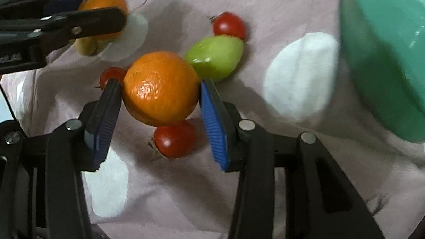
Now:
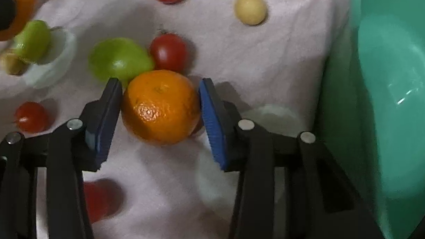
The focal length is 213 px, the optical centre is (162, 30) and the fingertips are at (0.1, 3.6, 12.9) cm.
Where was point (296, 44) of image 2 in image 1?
out of view
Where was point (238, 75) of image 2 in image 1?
[281, 25]
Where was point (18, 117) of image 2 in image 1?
[105, 79]
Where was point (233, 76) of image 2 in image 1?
[277, 29]
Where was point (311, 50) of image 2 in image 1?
[330, 2]
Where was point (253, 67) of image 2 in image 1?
[291, 18]
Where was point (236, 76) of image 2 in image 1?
[279, 28]
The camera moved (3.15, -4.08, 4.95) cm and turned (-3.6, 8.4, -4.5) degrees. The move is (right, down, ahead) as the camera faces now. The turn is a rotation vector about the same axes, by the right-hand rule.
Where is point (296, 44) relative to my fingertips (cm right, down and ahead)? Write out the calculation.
Same point in image 1: out of view, so can't triangulate
Depth ≈ 12.2 cm
Right of the camera ≈ 8.9 cm
Down from the camera ≈ 0.9 cm
Offset = (right, down, depth) − fingertips = (8.9, 0.9, 12.2) − (0.1, 3.6, 12.9) = (8.8, -2.7, -0.7) cm
Between the fingers? no
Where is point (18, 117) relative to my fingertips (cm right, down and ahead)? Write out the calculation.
Same point in image 1: (105, 79)
Lens distortion: too large to triangulate
Depth ≈ 13.4 cm
Right of the camera ≈ -11.7 cm
Down from the camera ≈ 7.1 cm
Offset = (right, down, depth) − fingertips = (-11.7, 7.1, 13.4) − (0.1, 3.6, 12.9) = (-11.8, 3.5, 0.5) cm
Between the fingers? no
